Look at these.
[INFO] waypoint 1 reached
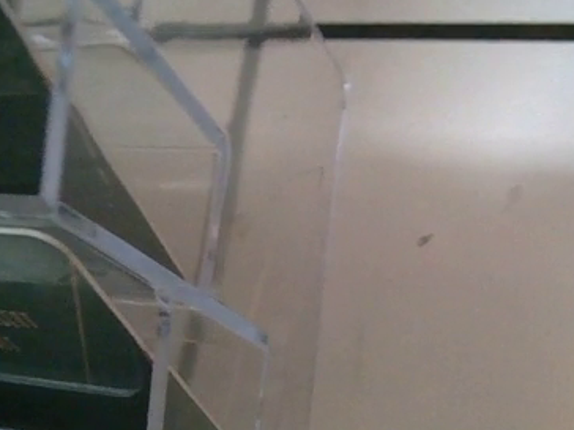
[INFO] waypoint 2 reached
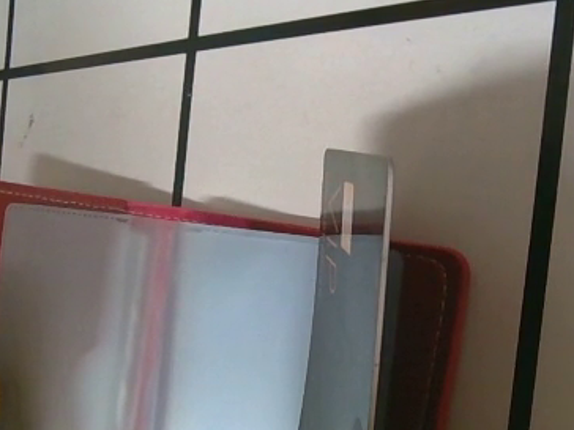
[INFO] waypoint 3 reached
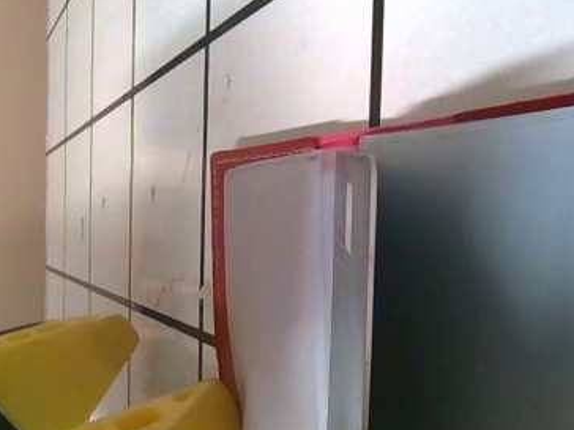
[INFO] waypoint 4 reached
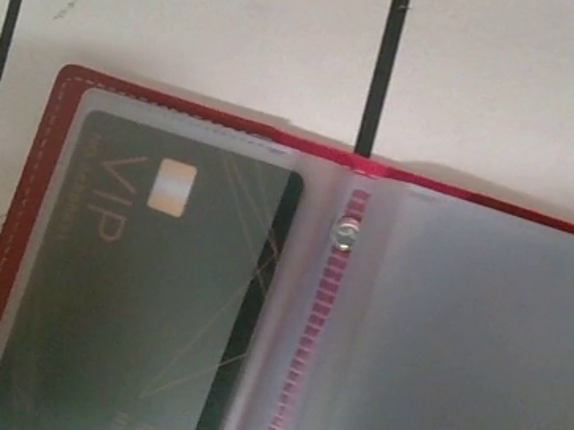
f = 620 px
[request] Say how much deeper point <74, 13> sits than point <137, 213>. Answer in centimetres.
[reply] 3
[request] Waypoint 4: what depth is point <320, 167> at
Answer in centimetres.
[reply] 13
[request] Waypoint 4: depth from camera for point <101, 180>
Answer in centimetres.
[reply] 14
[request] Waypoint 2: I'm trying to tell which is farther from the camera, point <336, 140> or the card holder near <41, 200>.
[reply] card holder near <41, 200>
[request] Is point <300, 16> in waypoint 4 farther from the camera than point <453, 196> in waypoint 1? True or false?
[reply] True
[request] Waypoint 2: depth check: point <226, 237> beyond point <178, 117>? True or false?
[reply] False
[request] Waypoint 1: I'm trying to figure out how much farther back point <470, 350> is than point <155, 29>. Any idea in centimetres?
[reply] 3
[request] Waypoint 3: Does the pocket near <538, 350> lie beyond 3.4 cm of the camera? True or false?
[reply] True
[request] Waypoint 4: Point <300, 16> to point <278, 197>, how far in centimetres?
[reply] 4
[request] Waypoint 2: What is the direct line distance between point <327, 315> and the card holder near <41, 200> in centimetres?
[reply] 11
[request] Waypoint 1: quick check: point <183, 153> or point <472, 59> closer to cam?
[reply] point <183, 153>
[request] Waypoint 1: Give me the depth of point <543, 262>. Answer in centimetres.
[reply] 11
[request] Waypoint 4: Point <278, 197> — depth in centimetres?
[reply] 13
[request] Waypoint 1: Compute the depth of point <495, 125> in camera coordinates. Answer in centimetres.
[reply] 12
